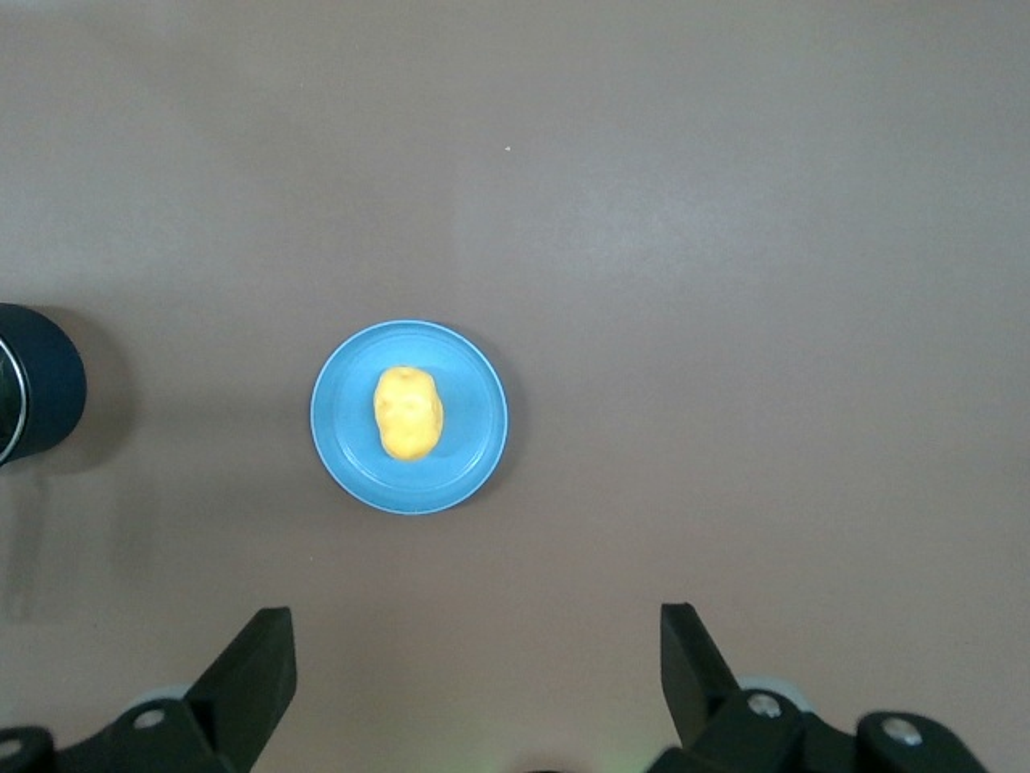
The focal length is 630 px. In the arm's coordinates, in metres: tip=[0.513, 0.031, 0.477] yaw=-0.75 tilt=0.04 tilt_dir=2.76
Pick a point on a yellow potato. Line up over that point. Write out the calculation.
Yellow potato: at (409, 409)
Spot straight below the gripper: (521, 386)
Error right in the picture ≈ -0.103 m
Error up in the picture ≈ -0.013 m
Picture right, in the arm's axes = (cos(yaw), sin(yaw)) = (cos(-0.75), sin(-0.75)) = (0.732, -0.682)
Picture up, in the arm's axes = (-sin(yaw), cos(yaw)) = (0.682, 0.732)
Move = error right × picture right + error up × picture up = -0.103 × (0.732, -0.682) + (-0.013) × (0.682, 0.732) = (-0.084, 0.061) m
Target = tip + move = (0.513, 0.031) + (-0.084, 0.061) = (0.429, 0.092) m
Length of the move = √((-0.084)² + 0.061²) = 0.104 m
Lined up to begin with (within 0.02 m)? 0.104 ≥ 0.02, so no
